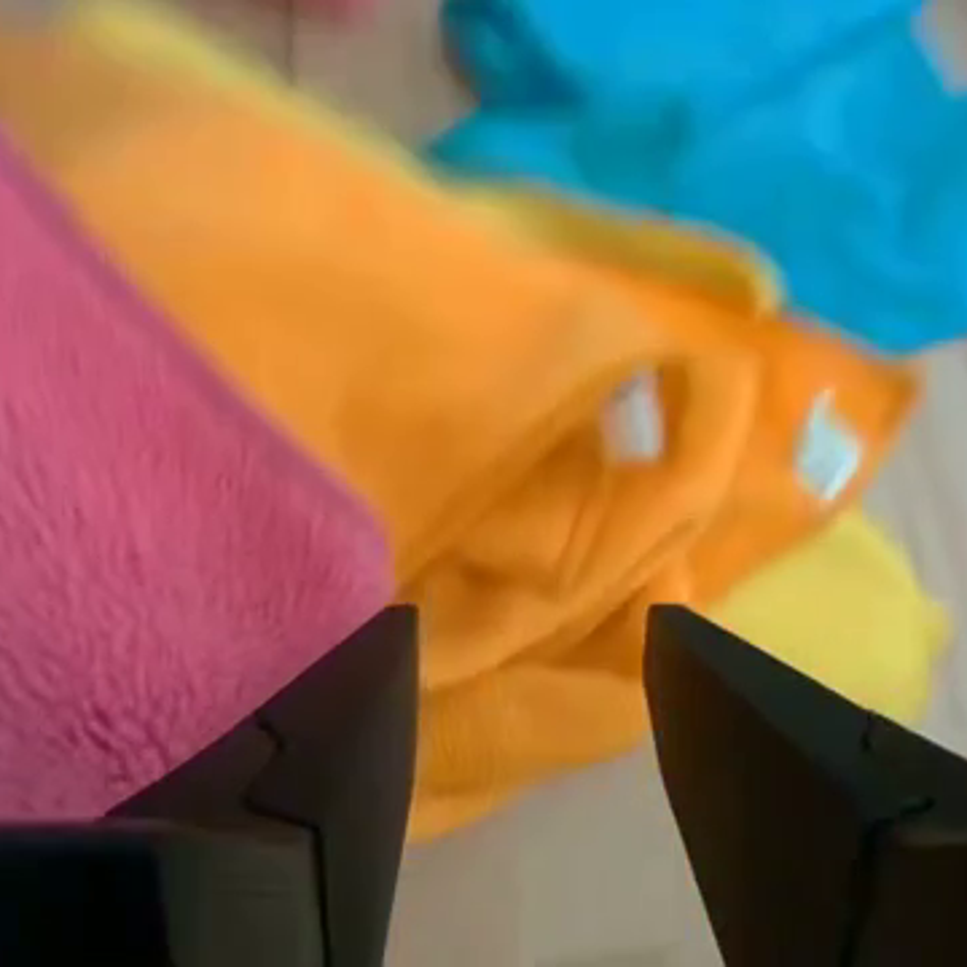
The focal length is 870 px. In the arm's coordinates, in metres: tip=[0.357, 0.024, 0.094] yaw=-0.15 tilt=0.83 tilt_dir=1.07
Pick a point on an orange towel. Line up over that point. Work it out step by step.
Orange towel: pixel (525, 460)
Where the gripper would land: (362, 733)
Gap right in the picture ≈ 0.022 m
Gap up in the picture ≈ 0.051 m
Picture right, in the arm's axes = (cos(yaw), sin(yaw)) = (cos(-0.15), sin(-0.15)) = (0.989, -0.149)
Picture up, in the arm's axes = (-sin(yaw), cos(yaw)) = (0.149, 0.989)
Move = gap right × picture right + gap up × picture up = 0.022 × (0.989, -0.149) + 0.051 × (0.149, 0.989) = (0.029, 0.047) m
Target = tip + move = (0.357, 0.024) + (0.029, 0.047) = (0.386, 0.071) m
Distance to move = √(0.029² + 0.047²) = 0.055 m
Lined up to begin with (within 0.02 m)? 0.055 ≥ 0.02, so no
